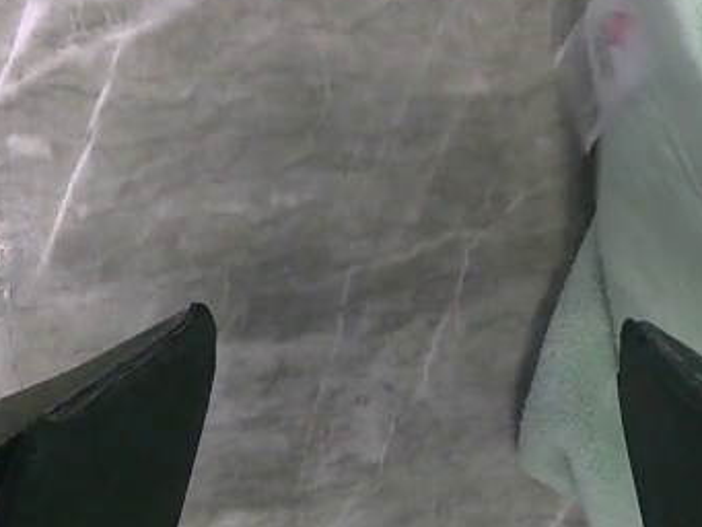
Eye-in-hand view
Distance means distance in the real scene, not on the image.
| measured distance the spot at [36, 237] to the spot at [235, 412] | 6.7 centimeters |
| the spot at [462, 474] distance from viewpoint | 24.5 centimeters |
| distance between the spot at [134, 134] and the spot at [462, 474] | 13.6 centimeters |
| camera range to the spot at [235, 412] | 22.2 centimeters |
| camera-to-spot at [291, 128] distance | 20.5 centimeters |
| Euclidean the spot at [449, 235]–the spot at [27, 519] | 15.0 centimeters |
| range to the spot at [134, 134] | 19.7 centimeters |
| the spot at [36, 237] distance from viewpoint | 19.8 centimeters |
